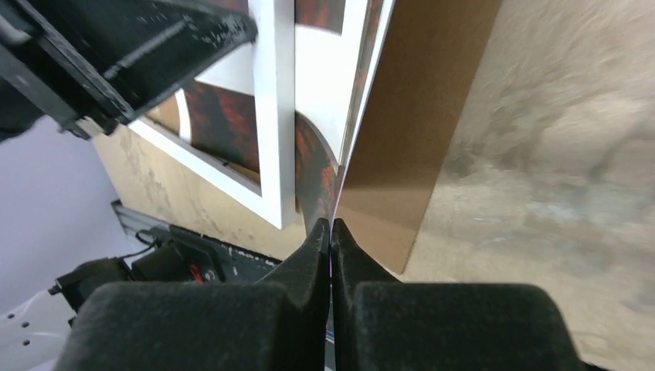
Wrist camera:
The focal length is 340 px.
Which is at less depth: the point at (199, 168) or the point at (621, 182)?
=> point at (621, 182)
Which is at less depth: the point at (449, 133) or the point at (221, 119)?
=> point at (449, 133)
Which is at less depth: the point at (29, 133) or the point at (344, 88)?
=> point at (344, 88)
Kindly provide the distance between the point at (199, 168) and the point at (344, 88). Give it in centimeters.
=> 19.6
Can you measure the point at (133, 59) to the point at (621, 182)? Give it in centimeters.
=> 22.7
Depth reading at the point at (133, 59)? Give it in centimeters.
=> 17.0
